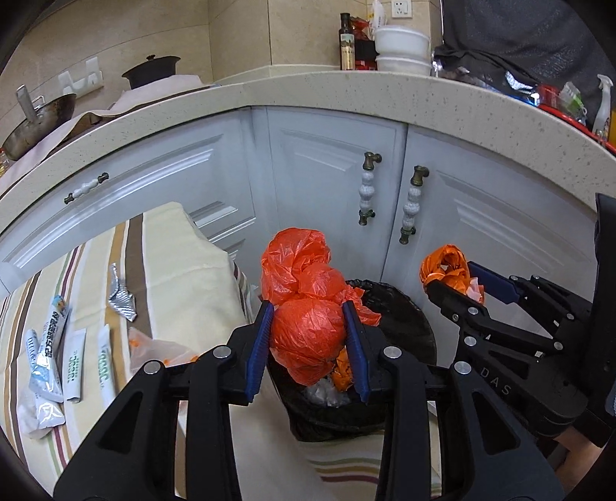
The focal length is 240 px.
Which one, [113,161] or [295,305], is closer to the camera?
[295,305]

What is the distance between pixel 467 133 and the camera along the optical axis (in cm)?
18.0

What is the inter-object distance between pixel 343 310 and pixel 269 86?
441mm

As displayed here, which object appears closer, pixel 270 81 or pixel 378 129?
pixel 378 129

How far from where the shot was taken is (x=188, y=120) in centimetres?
41.0

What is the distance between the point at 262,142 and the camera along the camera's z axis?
537 mm

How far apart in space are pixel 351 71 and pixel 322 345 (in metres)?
0.31

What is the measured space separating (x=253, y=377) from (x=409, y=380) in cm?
5.1

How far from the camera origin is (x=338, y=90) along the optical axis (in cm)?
27.3

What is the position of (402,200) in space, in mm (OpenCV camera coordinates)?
(135, -70, 320)

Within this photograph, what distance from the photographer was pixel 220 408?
0.05 m

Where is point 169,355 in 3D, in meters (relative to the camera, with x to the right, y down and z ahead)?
(-0.095, 0.073, 0.130)

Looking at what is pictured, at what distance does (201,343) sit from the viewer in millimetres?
165

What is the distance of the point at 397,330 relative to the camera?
399 mm

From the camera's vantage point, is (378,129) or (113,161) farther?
(113,161)

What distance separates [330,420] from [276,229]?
53.0 centimetres

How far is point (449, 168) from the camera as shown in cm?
24.2

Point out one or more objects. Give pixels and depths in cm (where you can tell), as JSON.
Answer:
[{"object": "striped-cloth table", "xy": [173, 270], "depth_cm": 23.2}, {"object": "clear bag", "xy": [162, 347]}, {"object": "crumpled red plastic bag", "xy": [304, 305], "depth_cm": 10.6}, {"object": "black-lined trash bin", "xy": [400, 320], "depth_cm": 40.3}, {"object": "orange bag", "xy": [443, 266], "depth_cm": 16.4}, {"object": "foil wrapper", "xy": [121, 297], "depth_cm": 18.5}]
